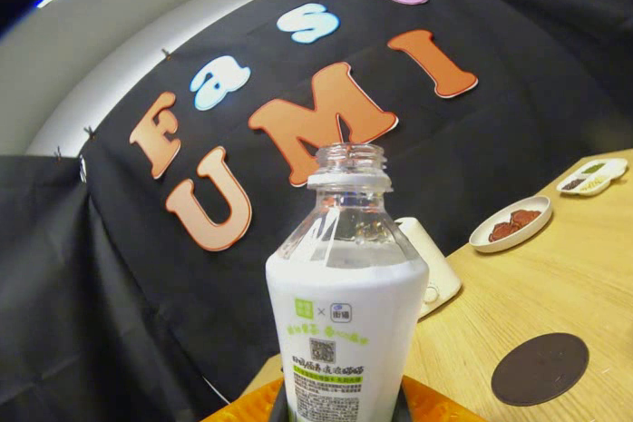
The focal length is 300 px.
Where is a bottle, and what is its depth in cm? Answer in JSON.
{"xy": [343, 341], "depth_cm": 9.0}
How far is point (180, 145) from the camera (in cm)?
81.4
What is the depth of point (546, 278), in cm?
29.8
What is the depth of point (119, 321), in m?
0.706
